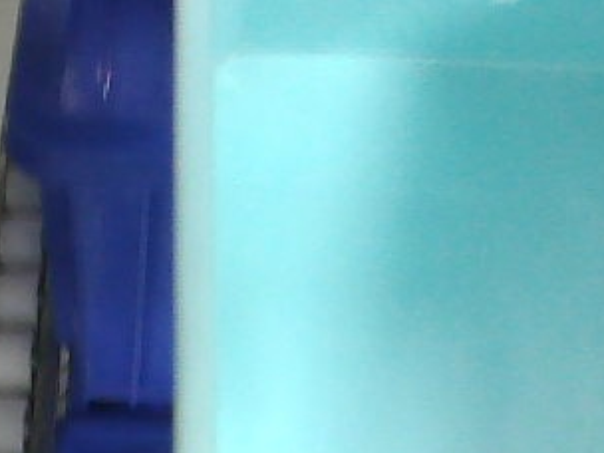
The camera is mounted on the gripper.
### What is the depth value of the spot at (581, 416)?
I'd say 219 mm.

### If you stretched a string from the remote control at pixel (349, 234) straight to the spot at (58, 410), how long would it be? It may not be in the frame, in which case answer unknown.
unknown

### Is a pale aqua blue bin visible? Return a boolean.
true

